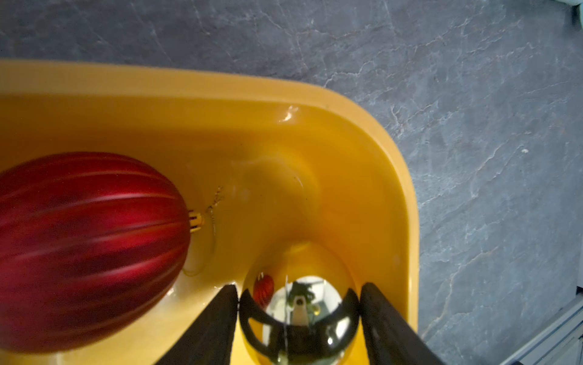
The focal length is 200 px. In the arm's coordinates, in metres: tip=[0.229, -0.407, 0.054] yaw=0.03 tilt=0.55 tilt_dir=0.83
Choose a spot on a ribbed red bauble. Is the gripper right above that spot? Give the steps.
Ribbed red bauble: pixel (88, 249)
Spot straight below the gripper: (294, 295)
Error right in the image ≈ -0.066 m
Error up in the image ≈ 0.036 m
Image right, in the arm's axes = (cos(yaw), sin(yaw)) = (cos(0.03), sin(0.03)) = (1.000, 0.030)
Image up, in the arm's axes = (-sin(yaw), cos(yaw)) = (-0.030, 1.000)
Move = error right × image right + error up × image up = -0.066 × (1.000, 0.030) + 0.036 × (-0.030, 1.000) = (-0.067, 0.034) m
Target = tip + move = (0.229, -0.407) + (-0.067, 0.034) = (0.162, -0.373) m
Length of the move = √((-0.067)² + 0.034²) = 0.075 m
Lined up (within 0.02 m)? 0.075 ≥ 0.02, so no
